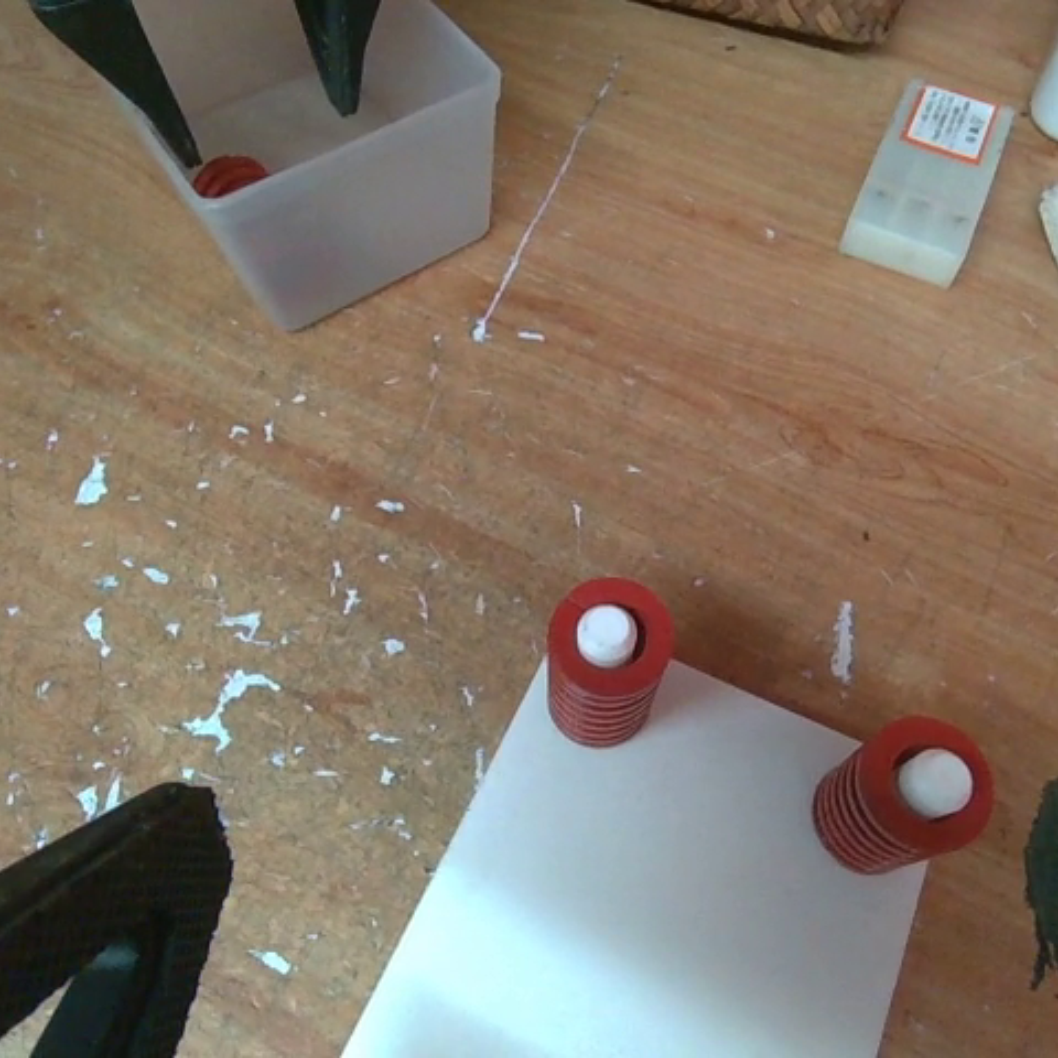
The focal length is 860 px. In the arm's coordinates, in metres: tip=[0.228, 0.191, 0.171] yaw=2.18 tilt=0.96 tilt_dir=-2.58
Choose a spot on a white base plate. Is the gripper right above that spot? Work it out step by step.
White base plate: at (638, 898)
Going straight down, the gripper lands at: (594, 909)
Gap right in the picture ≈ 0.012 m
Gap up in the picture ≈ 0.003 m
Picture right, in the arm's axes = (cos(yaw), sin(yaw)) = (cos(2.18), sin(2.18)) = (-0.572, 0.820)
Picture up, in the arm's axes = (-sin(yaw), cos(yaw)) = (-0.820, -0.572)
Move = gap right · picture right + gap up · picture up = 0.012 · (-0.572, 0.820) + 0.003 · (-0.820, -0.572) = (-0.009, 0.008) m
New position = tip + move = (0.228, 0.191) + (-0.009, 0.008) = (0.219, 0.199) m
Distance to move = √((-0.009)² + 0.008²) = 0.012 m
Lined up (within 0.02 m)? 0.012 < 0.02, so yes
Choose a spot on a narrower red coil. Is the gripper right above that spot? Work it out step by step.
Narrower red coil: at (873, 832)
Going straight down, the gripper lands at: (594, 909)
Gap right in the picture ≈ 0.062 m
Gap up in the picture ≈ 0.014 m
Picture right, in the arm's axes = (cos(yaw), sin(yaw)) = (cos(2.18), sin(2.18)) = (-0.572, 0.820)
Picture up, in the arm's axes = (-sin(yaw), cos(yaw)) = (-0.820, -0.572)
Move = gap right · picture right + gap up · picture up = 0.062 · (-0.572, 0.820) + 0.014 · (-0.820, -0.572) = (-0.047, 0.043) m
New position = tip + move = (0.228, 0.191) + (-0.047, 0.043) = (0.181, 0.234) m
Distance to move = √((-0.047)² + 0.043²) = 0.064 m
Lined up (within 0.02 m)? 0.064 ≥ 0.02, so no
